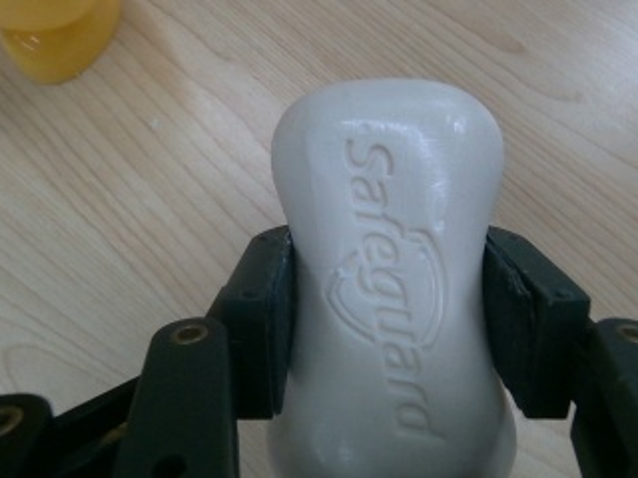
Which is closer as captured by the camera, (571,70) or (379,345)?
(379,345)

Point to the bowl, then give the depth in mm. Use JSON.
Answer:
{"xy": [48, 34], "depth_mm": 154}

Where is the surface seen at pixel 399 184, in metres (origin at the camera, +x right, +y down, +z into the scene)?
(0.015, -0.010, 0.080)

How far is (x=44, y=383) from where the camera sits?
0.492ft

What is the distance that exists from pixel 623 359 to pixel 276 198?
12.8 centimetres

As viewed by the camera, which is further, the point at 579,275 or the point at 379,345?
the point at 579,275

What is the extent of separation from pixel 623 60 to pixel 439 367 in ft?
0.627

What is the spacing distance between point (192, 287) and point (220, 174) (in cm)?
4.4

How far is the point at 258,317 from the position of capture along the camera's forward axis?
0.070 meters

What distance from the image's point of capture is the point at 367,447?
0.256 feet

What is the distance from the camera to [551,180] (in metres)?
0.172

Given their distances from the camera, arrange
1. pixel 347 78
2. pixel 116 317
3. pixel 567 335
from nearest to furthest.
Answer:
pixel 567 335 < pixel 116 317 < pixel 347 78

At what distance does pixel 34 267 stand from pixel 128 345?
44 mm

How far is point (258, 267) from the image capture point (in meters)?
0.080

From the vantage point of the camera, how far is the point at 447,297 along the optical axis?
3.17 inches

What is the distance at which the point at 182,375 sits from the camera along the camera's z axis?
0.196ft

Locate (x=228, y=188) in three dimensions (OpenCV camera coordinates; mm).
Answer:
(-34, -19, 168)

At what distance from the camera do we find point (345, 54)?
18.3 centimetres
